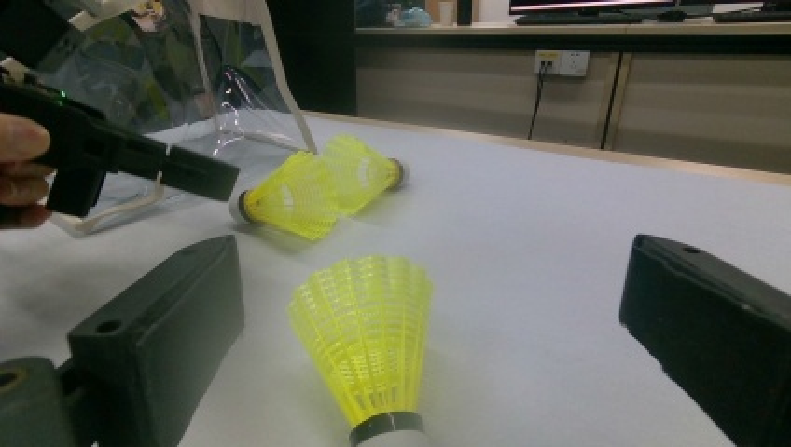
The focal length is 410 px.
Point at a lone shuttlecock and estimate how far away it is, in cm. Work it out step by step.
Location: (366, 336)
Opposite edges: (308, 352), (424, 352)
Size in the image = 424 - 308 = 116 px
Real size ≈ 4.6 cm
Depth = focal length · real size / size in the image = 410 · 4.6 / 116 = 16.3 cm
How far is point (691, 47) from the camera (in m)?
1.228
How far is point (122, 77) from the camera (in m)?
0.328
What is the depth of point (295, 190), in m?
0.302
